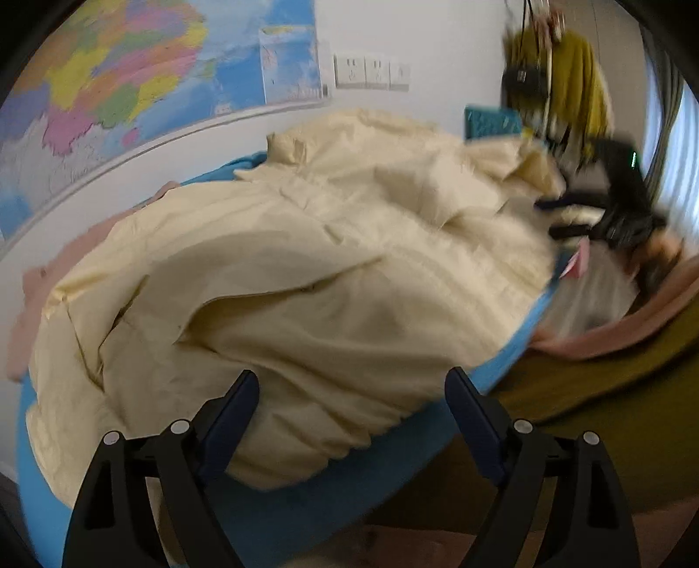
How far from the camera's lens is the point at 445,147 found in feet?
1.313

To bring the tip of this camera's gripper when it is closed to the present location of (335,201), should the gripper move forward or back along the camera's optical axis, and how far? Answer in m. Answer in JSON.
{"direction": "forward", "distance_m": 0.198}

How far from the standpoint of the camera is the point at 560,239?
242 mm

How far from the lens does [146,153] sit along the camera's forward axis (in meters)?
0.341

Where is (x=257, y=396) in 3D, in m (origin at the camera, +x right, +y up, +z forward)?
(-0.037, -0.041, 0.102)

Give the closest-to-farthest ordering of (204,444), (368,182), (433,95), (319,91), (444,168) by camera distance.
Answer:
(204,444) < (444,168) < (368,182) < (319,91) < (433,95)

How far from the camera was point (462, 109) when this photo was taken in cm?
74.7

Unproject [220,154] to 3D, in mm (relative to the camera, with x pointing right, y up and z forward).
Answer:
(-254, 289, 445)

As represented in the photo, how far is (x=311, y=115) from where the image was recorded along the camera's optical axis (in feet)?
1.662

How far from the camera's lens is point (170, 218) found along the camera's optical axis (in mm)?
264

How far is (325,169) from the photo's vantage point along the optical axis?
41.9 centimetres

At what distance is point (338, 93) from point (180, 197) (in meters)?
0.456

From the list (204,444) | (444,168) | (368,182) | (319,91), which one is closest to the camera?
(204,444)

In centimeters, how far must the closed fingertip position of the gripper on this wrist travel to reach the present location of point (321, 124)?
43.9

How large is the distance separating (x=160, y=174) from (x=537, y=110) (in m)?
1.413

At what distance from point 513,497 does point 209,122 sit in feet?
1.964

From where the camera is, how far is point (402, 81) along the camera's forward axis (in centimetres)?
56.2

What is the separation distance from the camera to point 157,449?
0.178 feet

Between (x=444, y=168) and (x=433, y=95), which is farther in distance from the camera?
(x=433, y=95)

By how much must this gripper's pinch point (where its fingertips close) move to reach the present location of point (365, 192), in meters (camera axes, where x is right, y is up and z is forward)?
(0.026, 0.177, 0.215)

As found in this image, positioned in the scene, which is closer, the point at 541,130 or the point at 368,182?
the point at 368,182

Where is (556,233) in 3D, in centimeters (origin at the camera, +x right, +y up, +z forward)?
(25.0, 7.6, 24.3)

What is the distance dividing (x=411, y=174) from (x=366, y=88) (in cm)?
43.8

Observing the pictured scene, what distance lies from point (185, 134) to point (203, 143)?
4.5cm

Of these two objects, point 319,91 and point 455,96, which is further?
point 455,96

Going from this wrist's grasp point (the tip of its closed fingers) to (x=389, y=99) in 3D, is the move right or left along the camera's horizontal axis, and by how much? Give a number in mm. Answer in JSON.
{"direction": "right", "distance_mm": 115}

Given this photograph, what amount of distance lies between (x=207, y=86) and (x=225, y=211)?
30.6cm
